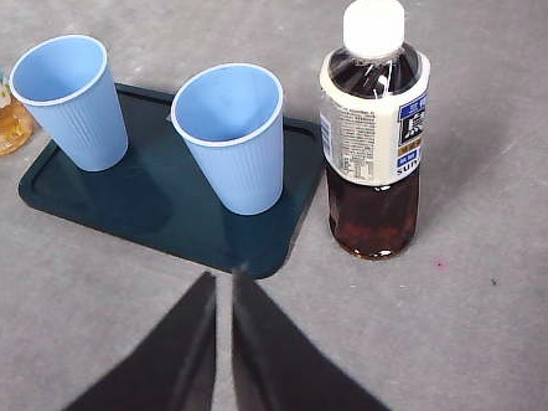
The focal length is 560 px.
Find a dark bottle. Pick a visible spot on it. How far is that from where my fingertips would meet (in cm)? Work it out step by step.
Where the fingertips would meet: pixel (226, 289), depth: about 12.3 cm
Dark bottle: pixel (373, 133), depth: about 31.5 cm
Ahead = object depth - fingertip depth = 31.5 - 12.3 = 19.2 cm
Right of the fingertips: about 8.5 cm
Down from the fingertips: about -4.2 cm
Straight-line distance = sqrt(ahead^2 + right^2 + down^2) = sqrt(19.2^2 + 8.5^2 + (-4.2)^2) = 21.4 cm
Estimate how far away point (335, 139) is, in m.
0.337
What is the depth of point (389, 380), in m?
0.371
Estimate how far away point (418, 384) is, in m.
0.366
